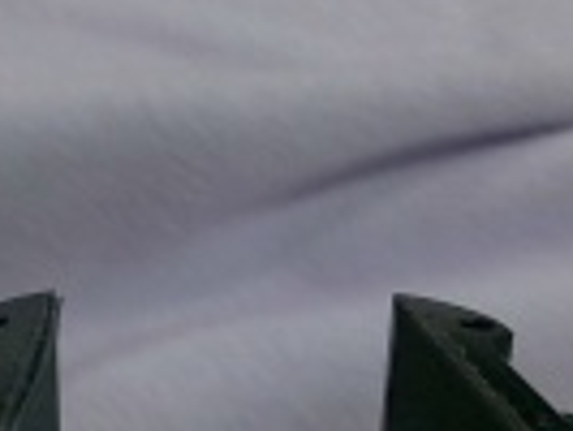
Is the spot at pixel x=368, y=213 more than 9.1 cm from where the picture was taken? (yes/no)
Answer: yes
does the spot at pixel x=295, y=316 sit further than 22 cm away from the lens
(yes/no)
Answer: no
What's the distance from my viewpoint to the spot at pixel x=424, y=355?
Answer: approx. 9.4 cm
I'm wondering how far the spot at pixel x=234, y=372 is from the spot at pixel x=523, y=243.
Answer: approx. 8.1 cm
